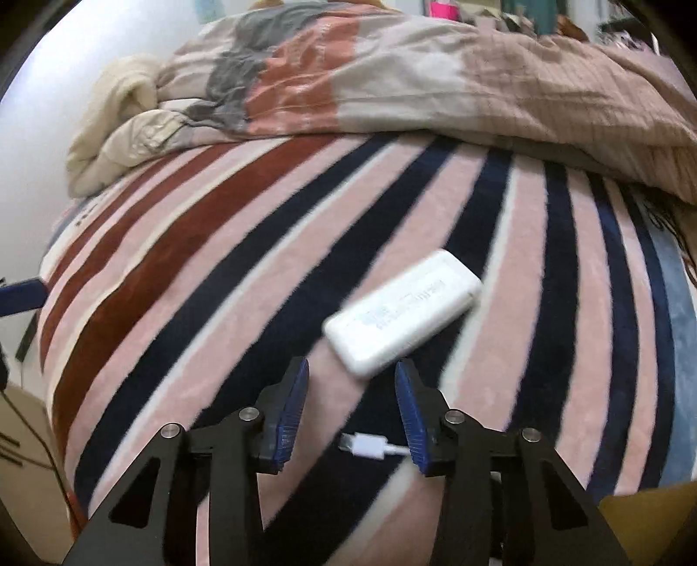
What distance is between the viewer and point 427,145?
0.262 metres

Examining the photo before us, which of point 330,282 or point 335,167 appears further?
point 335,167

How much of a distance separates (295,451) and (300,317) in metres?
0.073

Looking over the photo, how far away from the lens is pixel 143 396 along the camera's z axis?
0.417 feet

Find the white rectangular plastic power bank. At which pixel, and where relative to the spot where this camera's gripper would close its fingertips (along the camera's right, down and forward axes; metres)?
(403, 312), offset (0.026, -0.029, 0.001)

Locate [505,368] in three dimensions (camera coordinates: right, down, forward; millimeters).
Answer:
(81, 36, 118)

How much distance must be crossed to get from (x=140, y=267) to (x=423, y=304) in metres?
0.246

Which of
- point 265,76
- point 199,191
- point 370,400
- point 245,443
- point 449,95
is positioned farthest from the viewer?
point 265,76

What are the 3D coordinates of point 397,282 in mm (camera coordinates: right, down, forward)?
(26, -8, 141)

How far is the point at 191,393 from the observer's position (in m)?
0.128

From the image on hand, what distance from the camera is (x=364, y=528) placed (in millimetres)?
85

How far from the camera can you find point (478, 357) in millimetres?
124

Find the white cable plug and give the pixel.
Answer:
(365, 445)

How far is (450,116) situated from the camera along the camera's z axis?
0.222 metres

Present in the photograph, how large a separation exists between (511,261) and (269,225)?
0.180m

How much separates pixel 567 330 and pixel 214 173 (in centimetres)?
38.0

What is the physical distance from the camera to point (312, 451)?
0.356 ft

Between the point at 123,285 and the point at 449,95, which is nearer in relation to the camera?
the point at 123,285

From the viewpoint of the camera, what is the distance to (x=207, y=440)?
6.6 centimetres
